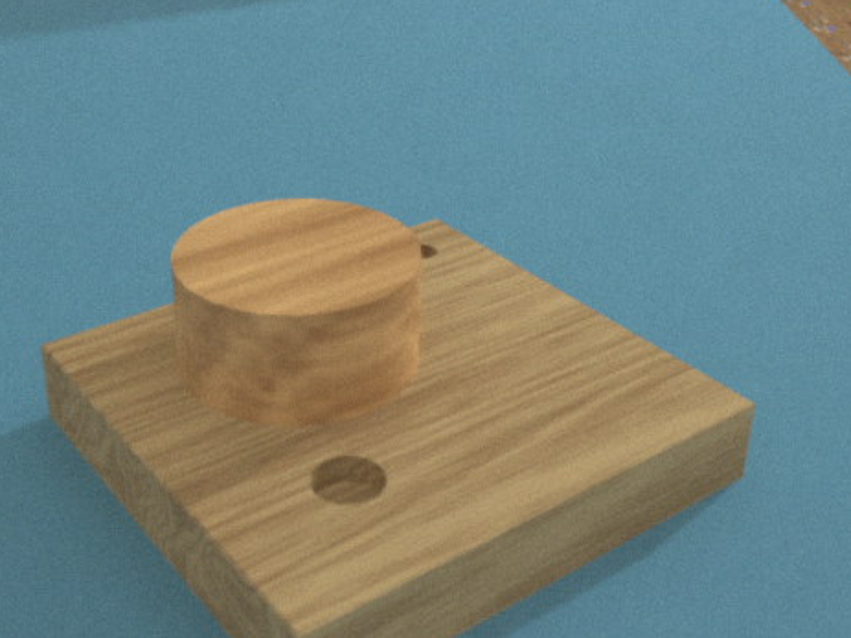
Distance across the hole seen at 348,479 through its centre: 15 millimetres
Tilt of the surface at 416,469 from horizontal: 0 degrees
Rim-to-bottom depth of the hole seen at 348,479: 6 millimetres
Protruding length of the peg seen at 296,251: 26 millimetres
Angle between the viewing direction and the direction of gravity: 59 degrees
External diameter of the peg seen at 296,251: 54 millimetres
